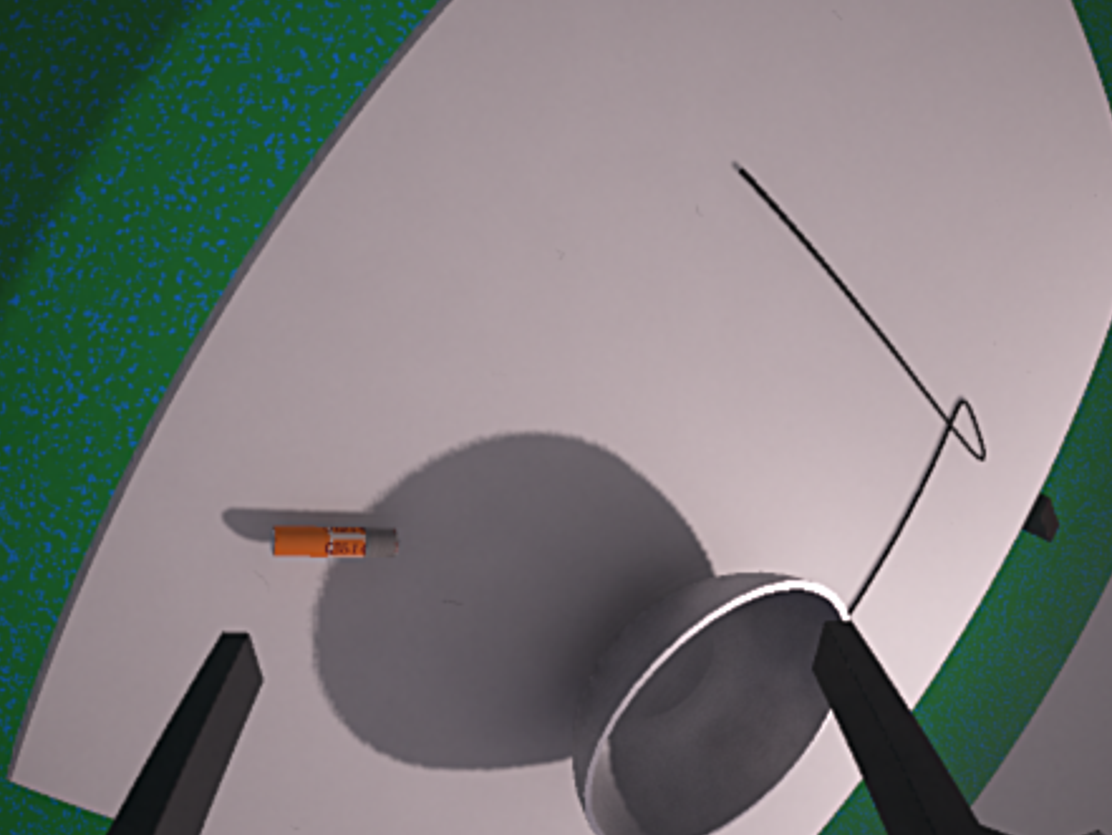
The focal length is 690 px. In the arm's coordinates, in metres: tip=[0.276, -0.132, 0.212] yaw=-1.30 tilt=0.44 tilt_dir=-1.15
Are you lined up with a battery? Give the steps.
Battery: at (334, 541)
Where the gripper would land: (360, 429)
Error right in the picture ≈ -0.016 m
Error up in the picture ≈ -0.034 m
Picture right, in the arm's axes = (cos(yaw), sin(yaw)) = (cos(-1.30), sin(-1.30)) = (0.267, -0.964)
Picture up, in the arm's axes = (-sin(yaw), cos(yaw)) = (0.964, 0.267)
Move = error right × picture right + error up × picture up = -0.016 × (0.267, -0.964) + (-0.034) × (0.964, 0.267) = (-0.037, 0.006) m
Goal = tip + move = (0.276, -0.132) + (-0.037, 0.006) = (0.239, -0.126) m
Length of the move = √((-0.037)² + 0.006²) = 0.037 m
Lined up (within 0.02 m)? 0.037 ≥ 0.02, so no
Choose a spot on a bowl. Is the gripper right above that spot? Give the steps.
Bowl: at (702, 710)
Where the gripper would land: (360, 429)
Error right in the picture ≈ 0.157 m
Error up in the picture ≈ -0.181 m
Picture right, in the arm's axes = (cos(yaw), sin(yaw)) = (cos(-1.30), sin(-1.30)) = (0.267, -0.964)
Picture up, in the arm's axes = (-sin(yaw), cos(yaw)) = (0.964, 0.267)
Move = error right × picture right + error up × picture up = 0.157 × (0.267, -0.964) + (-0.181) × (0.964, 0.267) = (-0.133, -0.200) m
Goal = tip + move = (0.276, -0.132) + (-0.133, -0.200) = (0.143, -0.332) m
Length of the move = √((-0.133)² + (-0.200)²) = 0.240 m
Lined up (within 0.02 m)? 0.240 ≥ 0.02, so no
